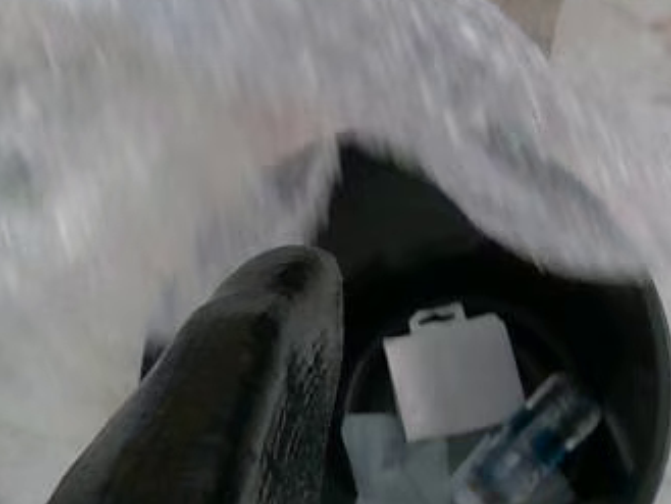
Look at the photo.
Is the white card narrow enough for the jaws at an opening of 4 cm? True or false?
False.
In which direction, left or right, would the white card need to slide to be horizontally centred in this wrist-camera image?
Left.
